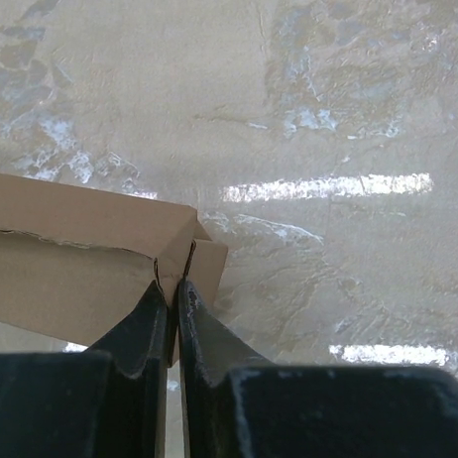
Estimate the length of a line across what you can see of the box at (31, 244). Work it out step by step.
Real size: about 6.5 cm
Endpoints: (17, 326), (43, 181)
Apparent size = sqrt((43 - 17)^2 + (326 - 181)^2) = 147 px
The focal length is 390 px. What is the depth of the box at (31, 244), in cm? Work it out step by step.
Distance = focal length * real size / apparent size = 390 * 6.5 / 147 = 17.2 cm
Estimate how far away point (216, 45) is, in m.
0.237
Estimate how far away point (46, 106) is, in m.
0.264
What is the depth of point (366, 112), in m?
0.217
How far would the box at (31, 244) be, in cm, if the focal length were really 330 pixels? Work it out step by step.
Distance = focal length * real size / apparent size = 330 * 6.5 / 147 = 14.6 cm
